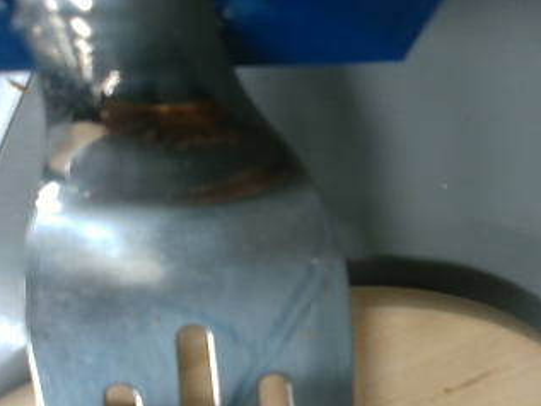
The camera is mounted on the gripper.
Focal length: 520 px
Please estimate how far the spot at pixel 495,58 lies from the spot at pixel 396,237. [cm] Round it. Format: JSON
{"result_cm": 4}
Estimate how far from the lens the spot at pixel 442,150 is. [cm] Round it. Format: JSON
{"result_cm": 11}
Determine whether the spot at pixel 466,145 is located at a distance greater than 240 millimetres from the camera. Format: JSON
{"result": false}
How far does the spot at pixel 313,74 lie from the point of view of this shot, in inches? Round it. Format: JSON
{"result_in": 4}
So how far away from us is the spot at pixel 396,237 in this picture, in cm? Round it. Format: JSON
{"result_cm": 11}
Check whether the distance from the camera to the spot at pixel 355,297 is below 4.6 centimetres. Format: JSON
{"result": false}
